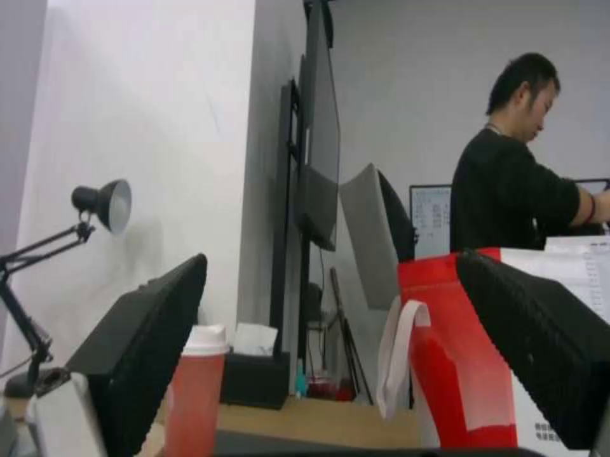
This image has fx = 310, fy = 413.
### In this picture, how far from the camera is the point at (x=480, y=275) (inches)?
That's 4.4 inches.

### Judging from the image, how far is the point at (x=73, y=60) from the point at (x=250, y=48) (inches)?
roughly 27.3 inches

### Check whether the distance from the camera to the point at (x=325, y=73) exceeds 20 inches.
Yes.

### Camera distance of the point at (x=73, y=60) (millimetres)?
1141 millimetres from the camera.

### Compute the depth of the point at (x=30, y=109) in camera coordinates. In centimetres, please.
It's about 114.8 centimetres away.

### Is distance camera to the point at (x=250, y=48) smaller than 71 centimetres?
No.

